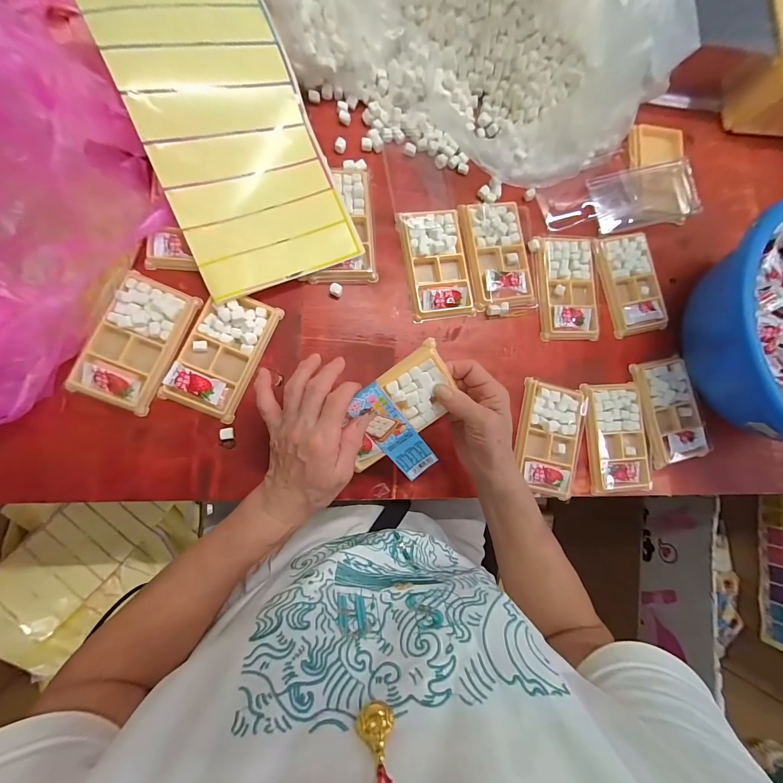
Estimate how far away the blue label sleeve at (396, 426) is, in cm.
34.5
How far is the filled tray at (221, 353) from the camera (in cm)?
37.8
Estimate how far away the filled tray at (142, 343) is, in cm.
36.7
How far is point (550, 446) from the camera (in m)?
0.42
